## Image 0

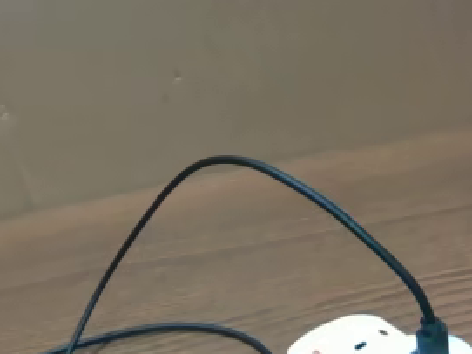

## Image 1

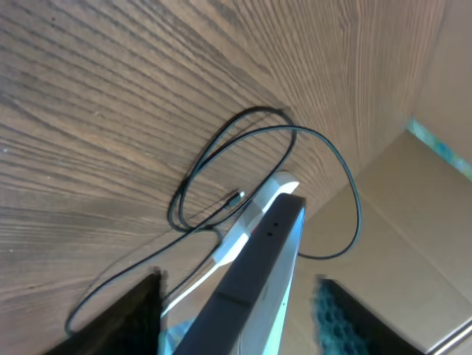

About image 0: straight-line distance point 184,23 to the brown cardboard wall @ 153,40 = 3.5 centimetres
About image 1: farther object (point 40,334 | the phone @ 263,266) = point 40,334
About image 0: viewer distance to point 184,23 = 57.5 centimetres
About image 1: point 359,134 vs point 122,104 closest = point 122,104
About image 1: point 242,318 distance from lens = 9.4 centimetres
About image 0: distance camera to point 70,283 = 47.6 centimetres
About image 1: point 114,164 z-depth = 24.3 centimetres
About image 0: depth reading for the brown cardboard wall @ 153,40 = 57.8 centimetres
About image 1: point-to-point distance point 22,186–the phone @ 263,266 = 17.4 centimetres
